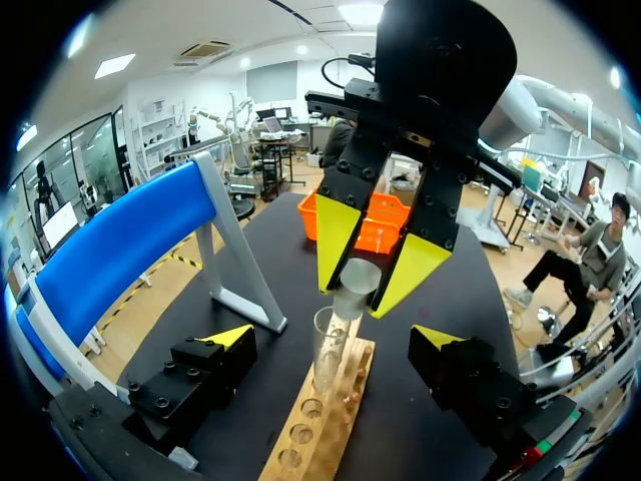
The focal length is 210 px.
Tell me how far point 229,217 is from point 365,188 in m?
0.188

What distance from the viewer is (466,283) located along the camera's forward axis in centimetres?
41.5

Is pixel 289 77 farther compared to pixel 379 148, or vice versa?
pixel 289 77

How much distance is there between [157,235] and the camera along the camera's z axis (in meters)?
0.147

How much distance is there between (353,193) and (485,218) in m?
2.571

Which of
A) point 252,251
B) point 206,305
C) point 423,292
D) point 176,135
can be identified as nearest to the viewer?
point 206,305

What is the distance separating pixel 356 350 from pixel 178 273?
1.767m

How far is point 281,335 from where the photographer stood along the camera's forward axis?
12.52 inches

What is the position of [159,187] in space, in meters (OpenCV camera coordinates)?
(-0.159, -0.059, 0.144)

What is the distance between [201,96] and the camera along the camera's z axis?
10.844 ft

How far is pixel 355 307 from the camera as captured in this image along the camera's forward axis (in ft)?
0.306

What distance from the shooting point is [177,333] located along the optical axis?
292mm

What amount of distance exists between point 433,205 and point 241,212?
62.61 inches

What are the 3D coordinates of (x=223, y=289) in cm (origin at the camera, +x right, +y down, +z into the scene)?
(-20.4, 7.3, 36.7)

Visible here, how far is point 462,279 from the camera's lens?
0.424 metres

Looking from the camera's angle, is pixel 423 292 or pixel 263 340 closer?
pixel 263 340

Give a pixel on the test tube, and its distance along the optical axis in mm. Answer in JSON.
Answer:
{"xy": [328, 355], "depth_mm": 128}

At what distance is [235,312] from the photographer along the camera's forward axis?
1.138 feet
